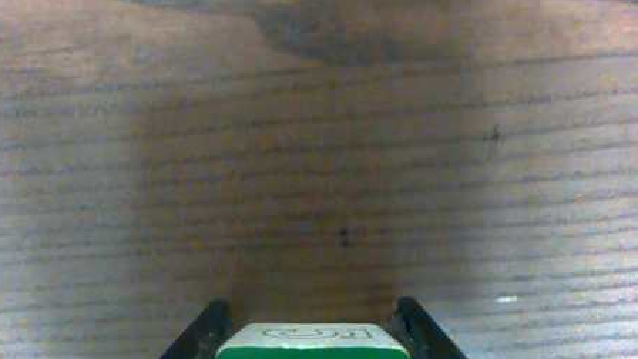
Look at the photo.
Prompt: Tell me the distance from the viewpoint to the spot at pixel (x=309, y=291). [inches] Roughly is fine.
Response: about 4 inches

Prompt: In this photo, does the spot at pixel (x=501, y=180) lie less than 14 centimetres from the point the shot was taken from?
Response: yes

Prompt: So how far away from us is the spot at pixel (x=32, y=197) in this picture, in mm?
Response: about 94 millimetres

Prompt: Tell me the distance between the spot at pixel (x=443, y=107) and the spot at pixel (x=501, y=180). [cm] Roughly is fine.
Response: about 2 centimetres

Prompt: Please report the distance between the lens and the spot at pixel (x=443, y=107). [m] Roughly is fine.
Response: about 0.10 metres

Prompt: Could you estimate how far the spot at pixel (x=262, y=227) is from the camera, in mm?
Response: about 97 millimetres

